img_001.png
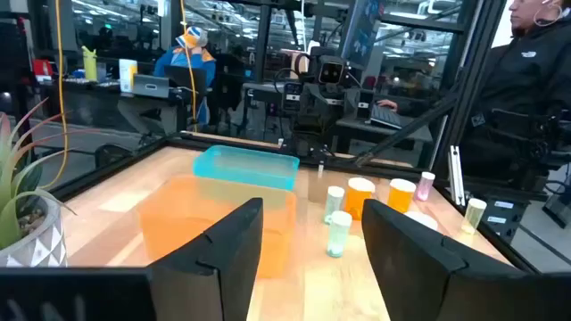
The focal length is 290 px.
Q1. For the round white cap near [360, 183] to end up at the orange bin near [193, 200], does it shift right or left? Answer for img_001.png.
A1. Left

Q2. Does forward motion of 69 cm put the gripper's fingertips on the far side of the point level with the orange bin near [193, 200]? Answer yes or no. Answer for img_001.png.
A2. Yes

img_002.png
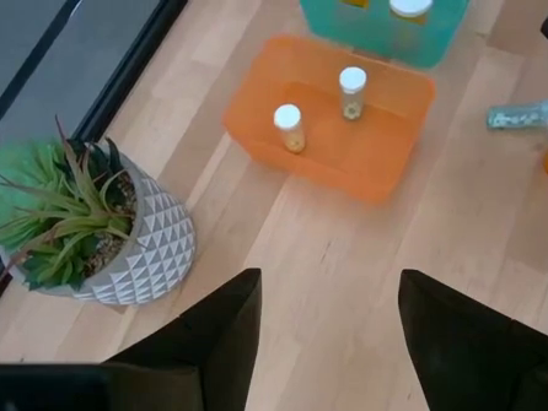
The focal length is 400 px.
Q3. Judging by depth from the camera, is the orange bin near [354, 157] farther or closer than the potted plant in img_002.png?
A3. Farther

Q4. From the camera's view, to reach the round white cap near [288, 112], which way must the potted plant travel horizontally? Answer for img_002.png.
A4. Right

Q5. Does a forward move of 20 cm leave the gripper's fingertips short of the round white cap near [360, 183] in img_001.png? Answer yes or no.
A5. Yes

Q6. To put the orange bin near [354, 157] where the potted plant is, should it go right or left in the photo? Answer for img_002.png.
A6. Left

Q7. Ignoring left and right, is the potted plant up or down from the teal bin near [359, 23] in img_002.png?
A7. Down

